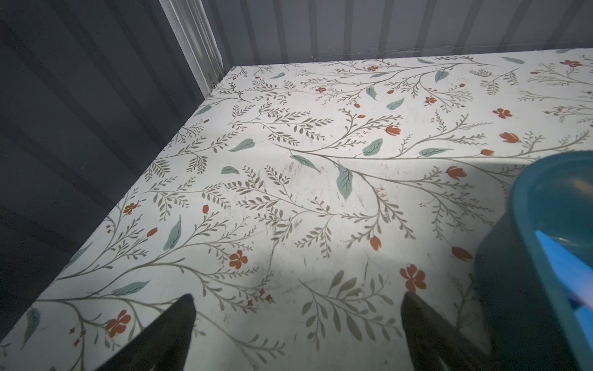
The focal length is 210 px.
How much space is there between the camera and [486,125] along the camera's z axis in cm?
21.7

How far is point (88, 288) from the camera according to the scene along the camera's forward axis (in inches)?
6.59

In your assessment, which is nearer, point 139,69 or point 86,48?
point 86,48

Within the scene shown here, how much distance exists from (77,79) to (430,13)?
18.19 inches

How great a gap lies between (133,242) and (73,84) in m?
0.188

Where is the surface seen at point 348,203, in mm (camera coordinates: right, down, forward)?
(46, 15, 183)

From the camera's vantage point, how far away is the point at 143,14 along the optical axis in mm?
302

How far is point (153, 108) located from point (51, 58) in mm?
117

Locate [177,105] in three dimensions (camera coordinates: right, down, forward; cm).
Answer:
(-21.1, -13.3, 37.0)

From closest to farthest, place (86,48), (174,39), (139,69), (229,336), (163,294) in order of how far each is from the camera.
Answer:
(229,336)
(163,294)
(86,48)
(139,69)
(174,39)

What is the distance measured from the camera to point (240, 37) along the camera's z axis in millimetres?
382

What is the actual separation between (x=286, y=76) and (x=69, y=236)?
1.145 feet

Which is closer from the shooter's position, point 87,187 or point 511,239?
point 511,239

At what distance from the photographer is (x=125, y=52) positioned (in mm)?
280

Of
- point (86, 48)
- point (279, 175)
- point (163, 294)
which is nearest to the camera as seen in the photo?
point (163, 294)

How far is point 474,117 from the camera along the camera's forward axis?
0.227 meters

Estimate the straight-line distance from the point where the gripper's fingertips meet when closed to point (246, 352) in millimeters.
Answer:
64

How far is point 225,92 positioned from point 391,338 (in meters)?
0.361

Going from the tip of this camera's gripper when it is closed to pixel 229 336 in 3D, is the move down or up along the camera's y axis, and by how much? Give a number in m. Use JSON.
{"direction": "down", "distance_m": 0.041}

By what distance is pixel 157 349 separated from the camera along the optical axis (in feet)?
0.229

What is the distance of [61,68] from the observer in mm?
220

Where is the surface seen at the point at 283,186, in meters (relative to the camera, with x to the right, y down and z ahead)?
(-0.012, 0.001, 0.205)

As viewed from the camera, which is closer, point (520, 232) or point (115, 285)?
point (520, 232)

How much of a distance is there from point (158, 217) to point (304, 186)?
145 mm

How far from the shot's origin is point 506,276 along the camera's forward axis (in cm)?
9.7

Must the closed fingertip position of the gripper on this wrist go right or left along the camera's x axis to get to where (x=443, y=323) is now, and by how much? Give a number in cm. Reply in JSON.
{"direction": "right", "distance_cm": 5.3}

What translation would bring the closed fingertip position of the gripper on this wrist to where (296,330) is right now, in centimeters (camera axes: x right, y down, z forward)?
(0.0, 3.6, 3.6)
